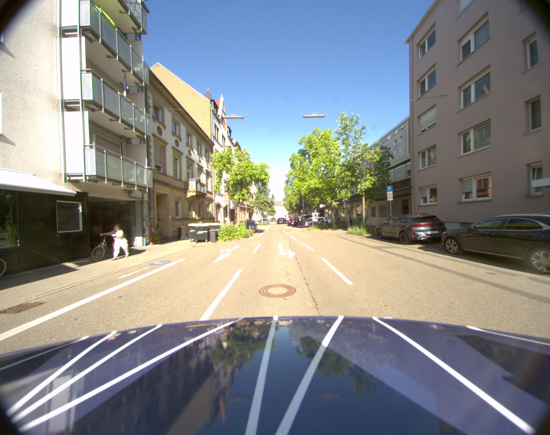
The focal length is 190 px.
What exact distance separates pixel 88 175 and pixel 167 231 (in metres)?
7.63

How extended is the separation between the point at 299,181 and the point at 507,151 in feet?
104

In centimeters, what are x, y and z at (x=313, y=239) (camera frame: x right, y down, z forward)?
(274, 150, 1429)

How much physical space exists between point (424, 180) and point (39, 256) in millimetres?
21231

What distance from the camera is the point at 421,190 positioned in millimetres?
15031

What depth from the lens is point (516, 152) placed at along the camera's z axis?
8.86 metres

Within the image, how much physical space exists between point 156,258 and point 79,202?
12.1ft

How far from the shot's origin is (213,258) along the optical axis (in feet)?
28.3

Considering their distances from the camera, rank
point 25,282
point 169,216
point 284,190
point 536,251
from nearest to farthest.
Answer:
point 536,251, point 25,282, point 169,216, point 284,190

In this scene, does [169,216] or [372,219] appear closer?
[169,216]

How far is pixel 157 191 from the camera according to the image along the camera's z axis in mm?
13017

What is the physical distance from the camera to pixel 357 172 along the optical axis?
18.7 meters

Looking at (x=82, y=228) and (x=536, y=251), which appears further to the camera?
(x=82, y=228)

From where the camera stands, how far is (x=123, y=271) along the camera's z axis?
6918 millimetres

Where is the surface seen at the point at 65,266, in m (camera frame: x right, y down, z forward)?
(-8.10, 1.78, 7.42)

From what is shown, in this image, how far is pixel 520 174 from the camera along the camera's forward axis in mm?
8722

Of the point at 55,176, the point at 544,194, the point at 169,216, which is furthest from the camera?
the point at 169,216

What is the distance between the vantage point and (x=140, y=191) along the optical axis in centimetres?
1010

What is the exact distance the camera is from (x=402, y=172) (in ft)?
67.1

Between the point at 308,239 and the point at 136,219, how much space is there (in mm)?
11341

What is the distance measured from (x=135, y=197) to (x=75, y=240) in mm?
3913

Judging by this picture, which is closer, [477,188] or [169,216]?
[477,188]

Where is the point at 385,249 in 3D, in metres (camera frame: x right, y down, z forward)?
(5.60, 1.52, 9.86)
